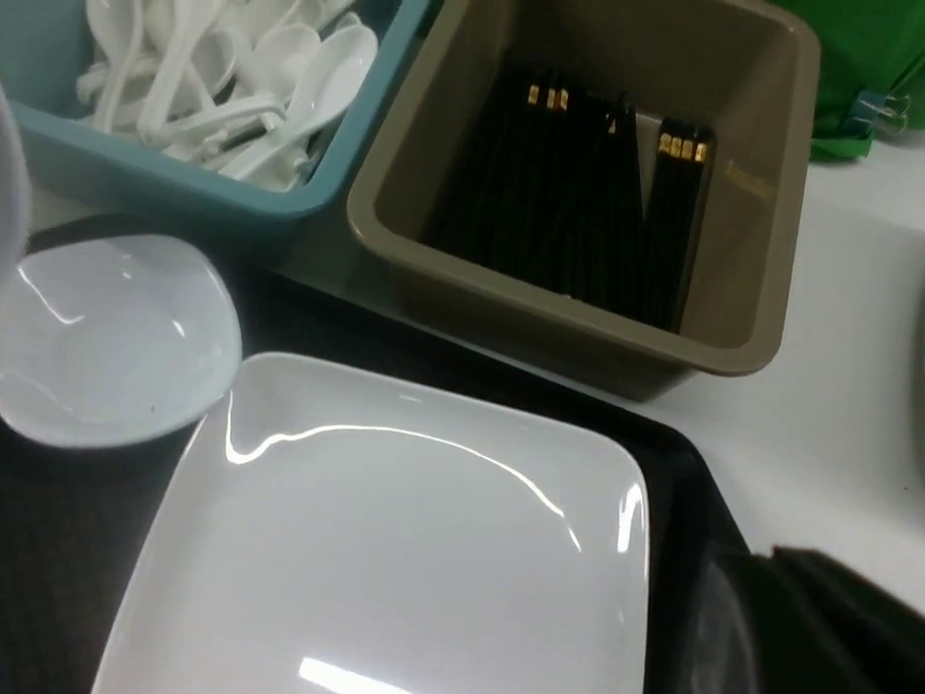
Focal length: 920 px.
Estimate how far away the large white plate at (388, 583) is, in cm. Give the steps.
True span ≈ 24.8 cm
Opposite edges: (146, 543), (647, 543)
Span in the image = 647 − 146 = 501 px
Distance = focal length × true span / span in the image = 920 × 24.8 / 501 = 45.5 cm
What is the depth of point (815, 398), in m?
0.56
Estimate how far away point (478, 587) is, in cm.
45.8
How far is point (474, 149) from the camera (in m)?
0.62
